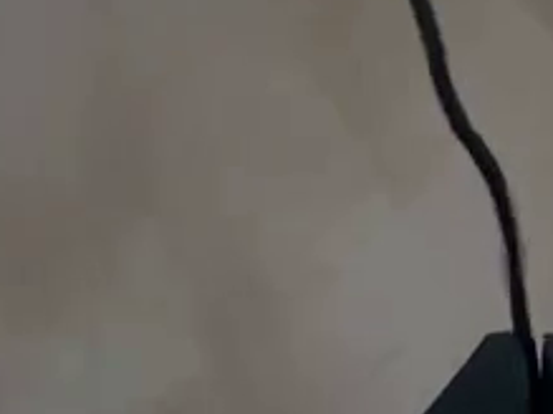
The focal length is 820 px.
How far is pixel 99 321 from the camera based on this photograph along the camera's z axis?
16.8 centimetres

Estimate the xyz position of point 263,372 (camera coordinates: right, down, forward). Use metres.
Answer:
(-0.002, 0.029, 0.148)

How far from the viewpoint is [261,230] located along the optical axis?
0.526 ft

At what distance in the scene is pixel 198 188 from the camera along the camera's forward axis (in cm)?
17.1

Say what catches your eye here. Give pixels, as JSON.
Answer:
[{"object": "thin wire", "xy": [521, 321]}]

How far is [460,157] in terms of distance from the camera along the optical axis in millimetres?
148

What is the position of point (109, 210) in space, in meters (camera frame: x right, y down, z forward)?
(-0.032, 0.001, 0.178)

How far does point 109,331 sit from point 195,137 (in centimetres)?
4.2

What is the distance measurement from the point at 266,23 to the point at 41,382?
0.278ft

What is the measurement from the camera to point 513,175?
0.465ft

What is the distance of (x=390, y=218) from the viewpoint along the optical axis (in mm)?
149

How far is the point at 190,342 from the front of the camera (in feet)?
0.52

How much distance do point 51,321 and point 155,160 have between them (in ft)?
0.12

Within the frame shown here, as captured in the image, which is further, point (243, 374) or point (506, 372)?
point (243, 374)

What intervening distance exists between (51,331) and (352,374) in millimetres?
64

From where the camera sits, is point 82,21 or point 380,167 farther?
point 82,21

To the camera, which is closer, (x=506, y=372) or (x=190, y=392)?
(x=506, y=372)

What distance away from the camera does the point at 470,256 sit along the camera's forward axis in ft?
0.46
